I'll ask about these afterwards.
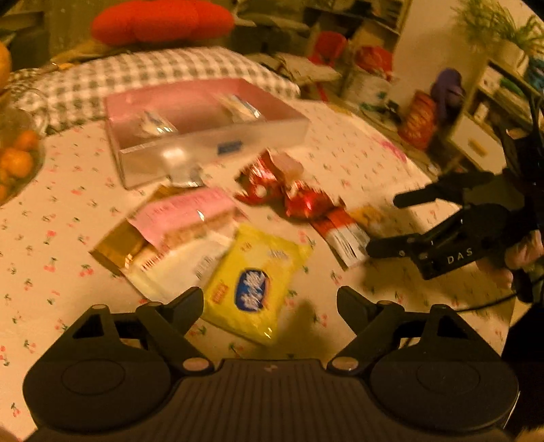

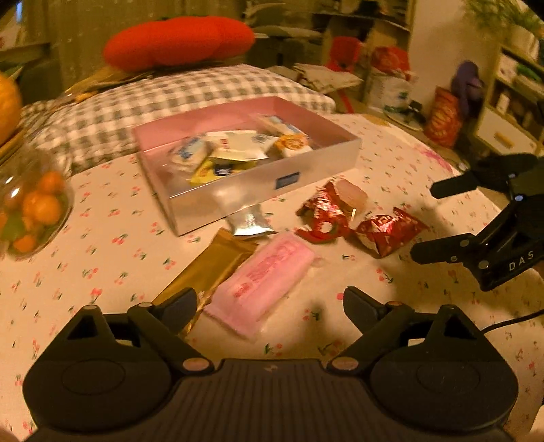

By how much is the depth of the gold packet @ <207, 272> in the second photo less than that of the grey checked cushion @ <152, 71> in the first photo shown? 5.8 in
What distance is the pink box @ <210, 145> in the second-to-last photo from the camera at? 10.3 in
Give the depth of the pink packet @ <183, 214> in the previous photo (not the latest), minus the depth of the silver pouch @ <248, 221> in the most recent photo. -1.5 in
